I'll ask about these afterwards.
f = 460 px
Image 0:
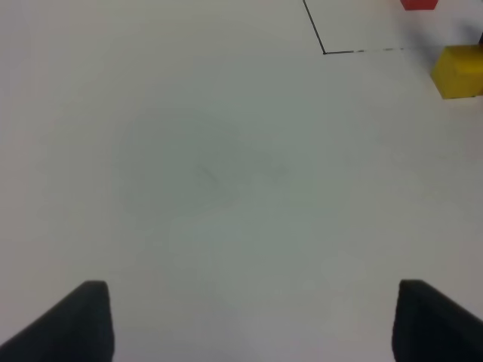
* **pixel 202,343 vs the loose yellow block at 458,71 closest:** pixel 202,343
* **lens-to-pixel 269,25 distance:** 543 mm
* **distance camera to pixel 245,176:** 416 mm
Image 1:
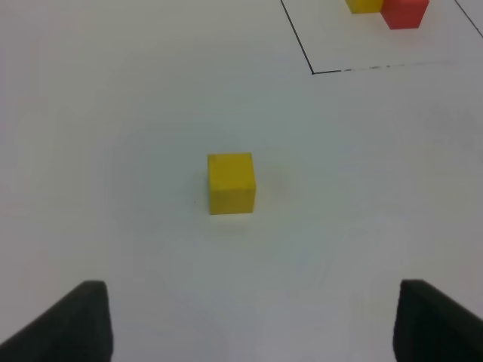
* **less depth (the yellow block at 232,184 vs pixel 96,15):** the yellow block at 232,184
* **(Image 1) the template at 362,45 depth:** 575 mm
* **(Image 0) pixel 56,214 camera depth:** 379 mm
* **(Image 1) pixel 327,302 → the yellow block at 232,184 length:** 121 mm
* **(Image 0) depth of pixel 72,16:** 525 mm
